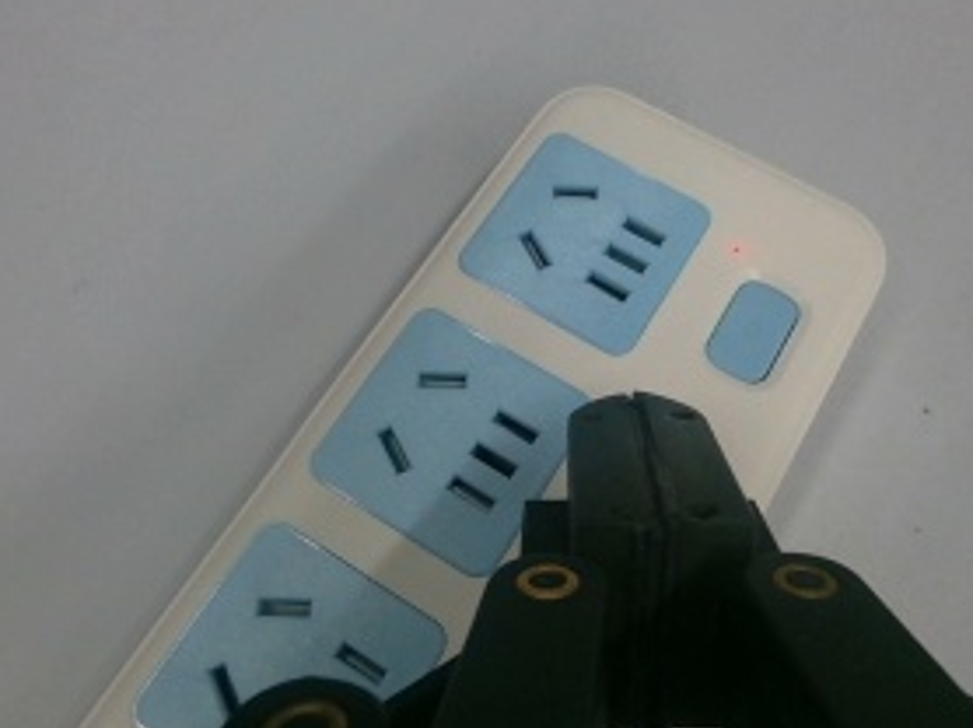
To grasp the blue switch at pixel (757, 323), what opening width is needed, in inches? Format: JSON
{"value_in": 0.4}
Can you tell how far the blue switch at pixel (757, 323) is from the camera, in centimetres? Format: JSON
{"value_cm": 12.9}
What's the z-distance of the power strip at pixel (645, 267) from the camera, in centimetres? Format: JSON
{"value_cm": 13.2}
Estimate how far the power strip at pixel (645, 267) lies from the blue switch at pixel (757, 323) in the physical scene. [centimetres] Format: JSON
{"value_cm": 2.1}
